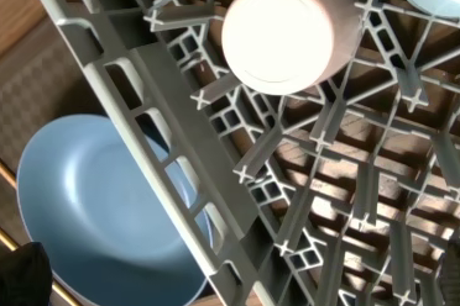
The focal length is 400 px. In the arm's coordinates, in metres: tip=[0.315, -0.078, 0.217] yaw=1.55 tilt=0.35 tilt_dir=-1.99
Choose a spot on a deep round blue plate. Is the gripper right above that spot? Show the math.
Deep round blue plate: at (93, 211)
Where the gripper would land: (332, 94)
Offset right in the picture ≈ -0.234 m
Offset up in the picture ≈ -0.144 m
Picture right, in the arm's axes = (cos(yaw), sin(yaw)) = (cos(1.55), sin(1.55)) = (0.021, 1.000)
Picture up, in the arm's axes = (-sin(yaw), cos(yaw)) = (-1.000, 0.021)
Move = offset right * picture right + offset up * picture up = -0.234 * (0.021, 1.000) + (-0.144) * (-1.000, 0.021) = (0.139, -0.237) m
Goal = tip + move = (0.315, -0.078) + (0.139, -0.237) = (0.454, -0.315) m
Length of the move = sqrt(0.139^2 + (-0.237)^2) = 0.275 m
Lined up (within 0.02 m)? 0.275 >= 0.02, so no
